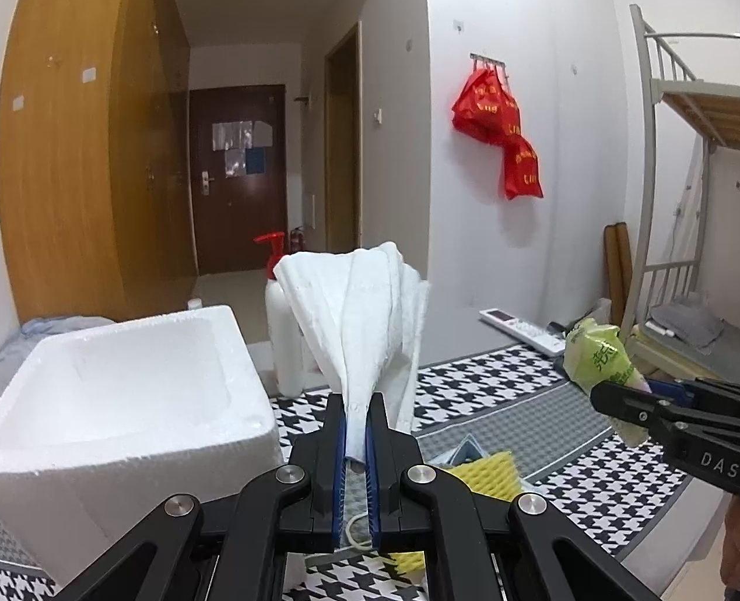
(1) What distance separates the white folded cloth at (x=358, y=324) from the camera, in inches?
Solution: It's about 5 in away.
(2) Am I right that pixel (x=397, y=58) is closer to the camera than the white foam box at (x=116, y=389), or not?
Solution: no
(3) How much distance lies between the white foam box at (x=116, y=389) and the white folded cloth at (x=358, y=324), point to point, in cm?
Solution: About 24 cm.
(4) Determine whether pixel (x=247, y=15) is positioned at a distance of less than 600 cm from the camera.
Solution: yes
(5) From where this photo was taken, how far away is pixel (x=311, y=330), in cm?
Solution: 14 cm, roughly.
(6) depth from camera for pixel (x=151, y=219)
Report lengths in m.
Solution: It's 1.70 m away.
